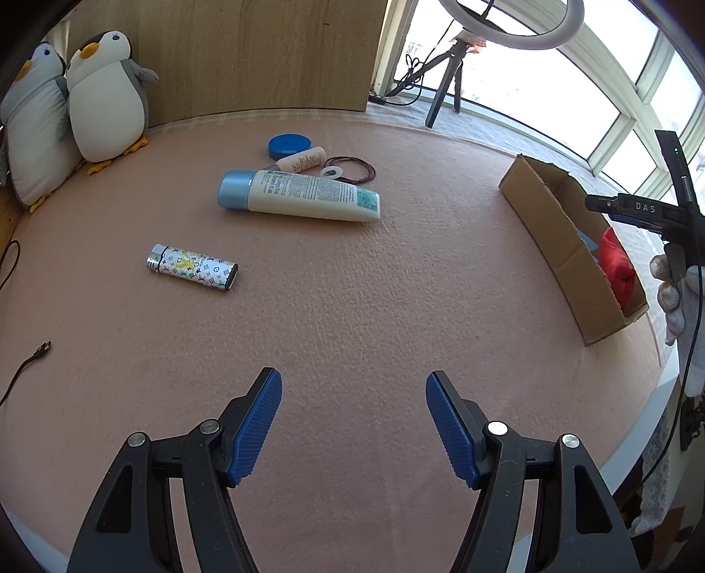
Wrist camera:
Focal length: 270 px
<question>Tell me: the point at (464, 223) or the point at (257, 175), which is nearer the camera? Return JSON.</question>
<answer>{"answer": "point at (257, 175)"}</answer>
<question>Which is further into the scene, the point at (518, 184) or the point at (513, 152)? Return JSON.</question>
<answer>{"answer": "point at (513, 152)"}</answer>
<question>How far into the scene is the point at (278, 216), counting from the camera (m)? Return JSON.</question>
<answer>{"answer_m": 0.226}</answer>
<question>depth of the point at (184, 153)
(Unit: m) Return JSON.</question>
<answer>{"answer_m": 0.254}</answer>
<question>Based on this photo, what's the distance between the point at (354, 219) and the point at (518, 184) (m)? Return JSON.</question>
<answer>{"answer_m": 0.243}</answer>
<question>How much distance separates the camera from the point at (354, 219) (m)? Return JSON.</question>
<answer>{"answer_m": 0.225}</answer>
